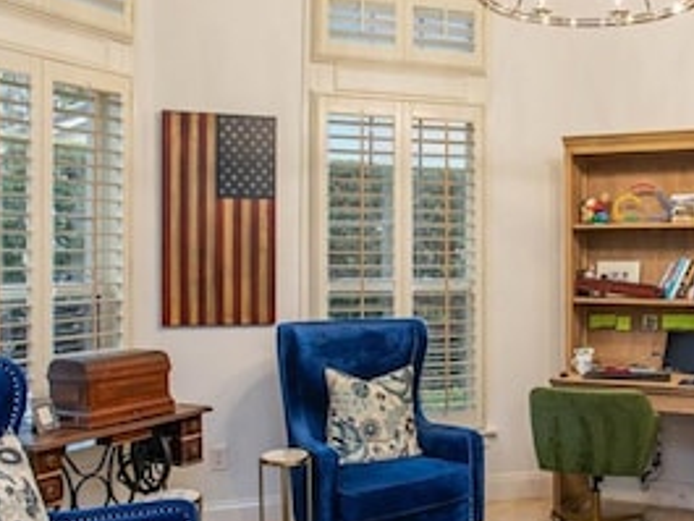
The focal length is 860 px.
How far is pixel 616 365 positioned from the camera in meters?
4.66

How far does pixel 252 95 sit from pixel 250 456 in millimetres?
1893

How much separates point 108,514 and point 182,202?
198cm

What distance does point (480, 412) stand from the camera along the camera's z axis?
4808 mm

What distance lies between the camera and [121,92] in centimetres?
445

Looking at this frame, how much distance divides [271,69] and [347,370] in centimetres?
165

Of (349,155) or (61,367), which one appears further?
(349,155)

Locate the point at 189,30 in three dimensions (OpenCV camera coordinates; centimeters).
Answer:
(-76, -117, 466)

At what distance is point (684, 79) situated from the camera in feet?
14.8

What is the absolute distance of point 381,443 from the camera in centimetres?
404

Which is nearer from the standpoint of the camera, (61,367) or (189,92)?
(61,367)

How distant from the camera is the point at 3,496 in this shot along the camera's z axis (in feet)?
8.50

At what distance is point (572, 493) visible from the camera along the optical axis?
4.63 meters

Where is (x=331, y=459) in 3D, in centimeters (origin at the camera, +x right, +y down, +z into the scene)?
(-5, 84, 370)

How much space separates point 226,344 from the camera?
4.64 meters

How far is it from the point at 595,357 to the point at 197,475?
2.22 metres

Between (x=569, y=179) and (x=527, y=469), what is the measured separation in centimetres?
170

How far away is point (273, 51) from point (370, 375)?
1.79m

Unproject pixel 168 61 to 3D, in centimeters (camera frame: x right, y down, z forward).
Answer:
(-86, -100, 463)

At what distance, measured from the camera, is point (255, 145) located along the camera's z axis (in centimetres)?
465

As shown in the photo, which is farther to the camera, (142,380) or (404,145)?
(404,145)
